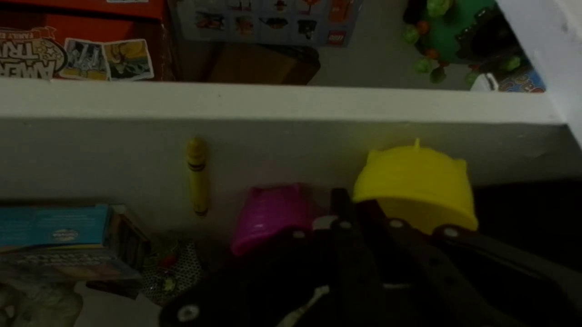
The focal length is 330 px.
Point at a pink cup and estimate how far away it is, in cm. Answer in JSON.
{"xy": [278, 210], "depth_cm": 20.1}
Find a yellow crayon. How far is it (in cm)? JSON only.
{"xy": [197, 152], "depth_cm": 16.1}
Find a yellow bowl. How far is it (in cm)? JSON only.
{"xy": [411, 177], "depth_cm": 15.5}
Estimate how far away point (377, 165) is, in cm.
16.8
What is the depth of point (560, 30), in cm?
16.6
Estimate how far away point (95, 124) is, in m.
0.146
